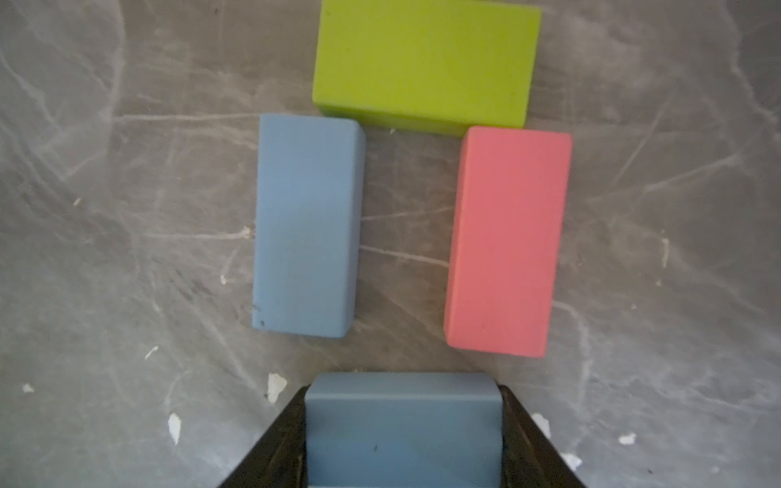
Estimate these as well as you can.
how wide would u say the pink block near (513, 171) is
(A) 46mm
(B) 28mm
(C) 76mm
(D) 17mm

(B)

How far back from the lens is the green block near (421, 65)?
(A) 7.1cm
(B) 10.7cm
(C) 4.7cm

(A)

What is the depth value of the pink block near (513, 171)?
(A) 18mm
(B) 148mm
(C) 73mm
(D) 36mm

(C)

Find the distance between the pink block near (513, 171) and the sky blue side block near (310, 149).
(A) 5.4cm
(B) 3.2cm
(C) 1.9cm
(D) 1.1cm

(A)

